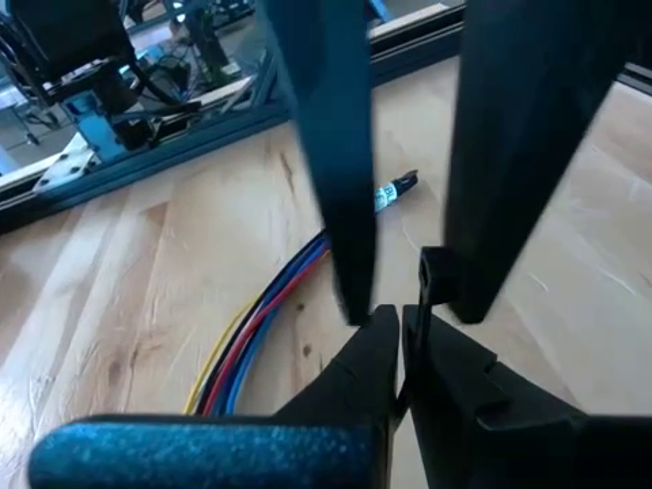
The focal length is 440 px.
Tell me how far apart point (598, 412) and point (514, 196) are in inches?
4.26

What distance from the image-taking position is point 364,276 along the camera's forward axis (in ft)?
0.22

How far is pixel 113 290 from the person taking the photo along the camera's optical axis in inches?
11.09

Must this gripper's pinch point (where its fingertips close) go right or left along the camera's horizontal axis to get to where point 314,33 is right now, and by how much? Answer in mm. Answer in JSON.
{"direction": "left", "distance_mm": 19}

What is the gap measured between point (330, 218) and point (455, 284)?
0.94 inches

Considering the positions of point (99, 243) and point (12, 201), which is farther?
point (12, 201)

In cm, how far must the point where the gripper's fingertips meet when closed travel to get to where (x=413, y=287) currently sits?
9.2

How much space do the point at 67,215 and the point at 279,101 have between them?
8.27 inches

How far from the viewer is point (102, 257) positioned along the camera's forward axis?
1.042 ft

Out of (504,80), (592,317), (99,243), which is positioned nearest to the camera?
(504,80)

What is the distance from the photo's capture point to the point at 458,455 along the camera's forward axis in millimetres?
63

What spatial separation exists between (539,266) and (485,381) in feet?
0.44

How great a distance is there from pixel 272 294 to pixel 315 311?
0.02 metres

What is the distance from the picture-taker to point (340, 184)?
6.1 centimetres

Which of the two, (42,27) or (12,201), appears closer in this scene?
(42,27)

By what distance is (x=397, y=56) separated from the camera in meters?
0.38

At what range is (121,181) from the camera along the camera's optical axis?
1.317 ft

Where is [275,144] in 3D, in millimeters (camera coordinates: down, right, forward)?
(-82, -41, 366)

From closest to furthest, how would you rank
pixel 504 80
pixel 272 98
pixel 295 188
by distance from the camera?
pixel 504 80 → pixel 295 188 → pixel 272 98

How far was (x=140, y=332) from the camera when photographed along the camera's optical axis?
0.790 feet

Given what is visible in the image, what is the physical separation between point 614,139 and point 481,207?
21.3cm

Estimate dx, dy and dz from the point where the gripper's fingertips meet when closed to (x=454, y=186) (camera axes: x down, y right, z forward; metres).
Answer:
(-0.030, 0.005, -0.031)

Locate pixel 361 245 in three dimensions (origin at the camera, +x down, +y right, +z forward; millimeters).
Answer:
(0, 5, 65)

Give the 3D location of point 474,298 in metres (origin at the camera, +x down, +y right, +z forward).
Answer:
(0.009, 0.024, 0.069)

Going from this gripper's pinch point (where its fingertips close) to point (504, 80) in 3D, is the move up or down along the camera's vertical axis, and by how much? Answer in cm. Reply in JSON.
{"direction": "up", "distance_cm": 4.3}

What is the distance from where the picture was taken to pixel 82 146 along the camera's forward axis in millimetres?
451

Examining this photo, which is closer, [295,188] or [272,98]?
[295,188]
